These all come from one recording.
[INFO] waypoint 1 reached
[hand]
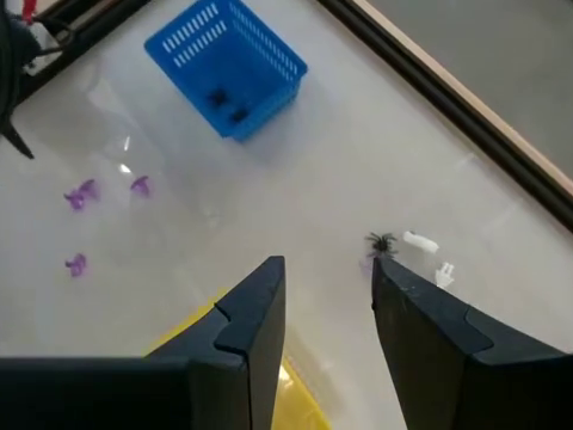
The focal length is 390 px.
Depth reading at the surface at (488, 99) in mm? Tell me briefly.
Estimated at 1278 mm.

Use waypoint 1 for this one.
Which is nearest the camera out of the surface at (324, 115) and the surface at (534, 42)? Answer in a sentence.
The surface at (324, 115) is the nearer one.

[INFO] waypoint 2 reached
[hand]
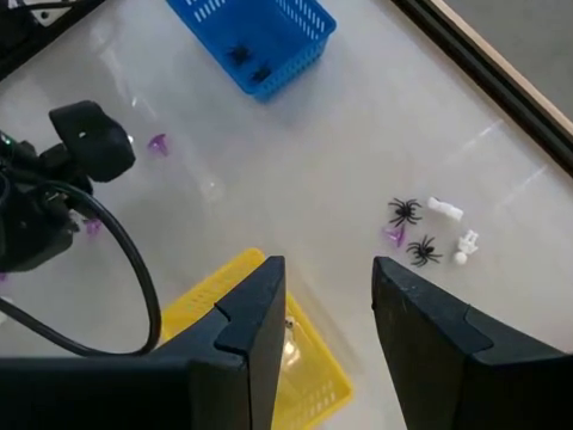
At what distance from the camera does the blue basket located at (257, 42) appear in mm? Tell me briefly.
Close to 440 mm.

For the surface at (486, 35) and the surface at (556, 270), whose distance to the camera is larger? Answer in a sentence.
The surface at (486, 35) is the more distant one.

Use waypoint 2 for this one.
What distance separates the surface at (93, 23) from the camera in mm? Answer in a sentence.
I'd say 478 mm.

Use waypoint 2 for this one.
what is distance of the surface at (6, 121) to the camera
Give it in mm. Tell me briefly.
469 mm or so.

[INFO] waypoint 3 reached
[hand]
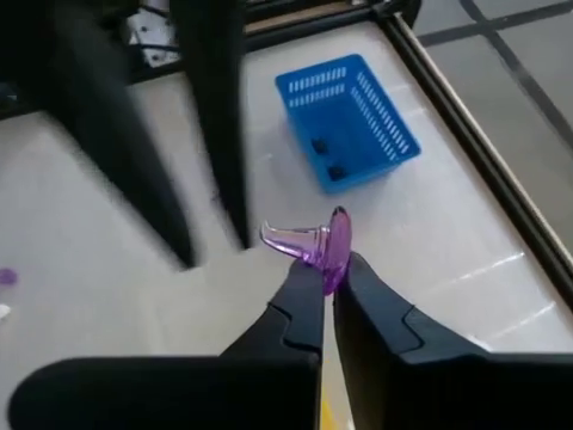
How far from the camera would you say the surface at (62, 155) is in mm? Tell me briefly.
Around 459 mm.

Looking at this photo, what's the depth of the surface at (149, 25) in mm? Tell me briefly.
507 mm, roughly.

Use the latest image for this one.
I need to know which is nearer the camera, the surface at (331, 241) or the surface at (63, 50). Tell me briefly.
The surface at (63, 50), it seems.

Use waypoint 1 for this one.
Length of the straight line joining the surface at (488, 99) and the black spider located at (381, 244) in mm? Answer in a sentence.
The distance is about 1138 mm.

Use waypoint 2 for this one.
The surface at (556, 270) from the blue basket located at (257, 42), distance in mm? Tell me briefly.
approx 393 mm

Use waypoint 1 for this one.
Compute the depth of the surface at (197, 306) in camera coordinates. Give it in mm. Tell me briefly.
About 411 mm.

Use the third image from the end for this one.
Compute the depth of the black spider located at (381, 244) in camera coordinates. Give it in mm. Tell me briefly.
398 mm, roughly.

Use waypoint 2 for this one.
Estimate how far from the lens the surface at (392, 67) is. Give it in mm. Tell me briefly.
Roughly 419 mm.

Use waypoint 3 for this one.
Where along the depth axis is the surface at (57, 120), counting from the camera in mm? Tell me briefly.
Maybe 78 mm.

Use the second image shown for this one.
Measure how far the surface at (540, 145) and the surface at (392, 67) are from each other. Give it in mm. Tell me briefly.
Around 173 mm, point to point.

